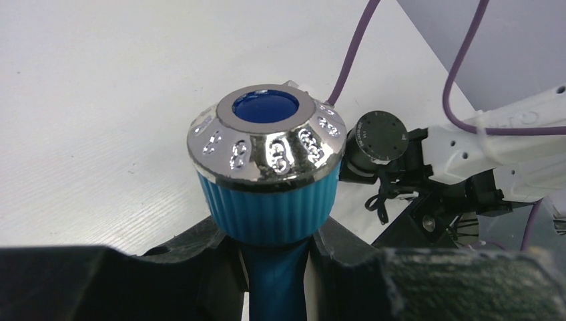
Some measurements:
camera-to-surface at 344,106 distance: 54.1 centimetres.
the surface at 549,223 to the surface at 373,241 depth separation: 19.3 centimetres.
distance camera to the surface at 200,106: 43.6 centimetres.
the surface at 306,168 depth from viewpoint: 6.9 centimetres.
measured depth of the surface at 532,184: 37.2 centimetres.
